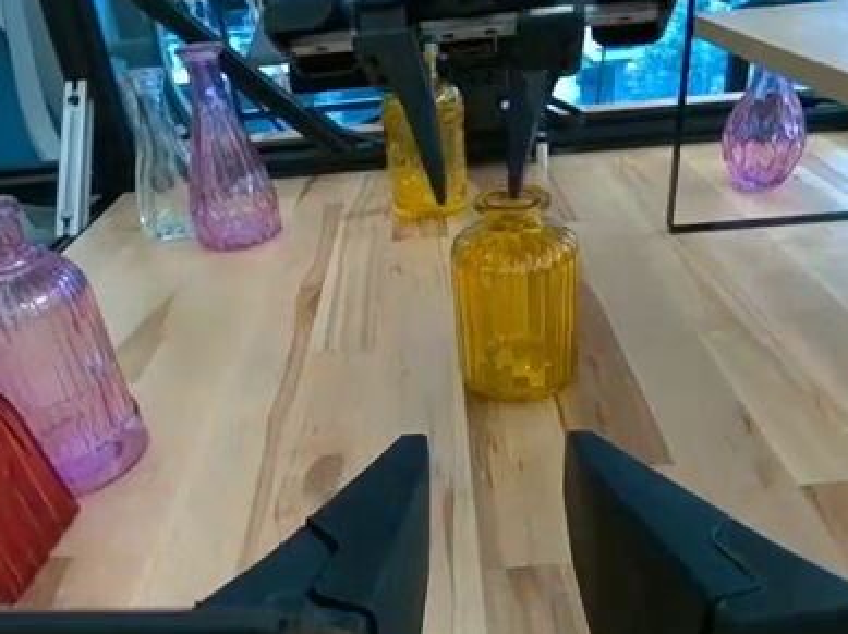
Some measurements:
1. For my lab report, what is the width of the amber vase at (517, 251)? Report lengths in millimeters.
Something like 57 mm.
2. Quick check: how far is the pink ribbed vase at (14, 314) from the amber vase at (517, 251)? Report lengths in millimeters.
Best guess: 210 mm.
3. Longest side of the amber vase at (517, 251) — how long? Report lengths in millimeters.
Maybe 96 mm.
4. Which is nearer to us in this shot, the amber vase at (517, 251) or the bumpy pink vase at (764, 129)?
The amber vase is closer to the camera.
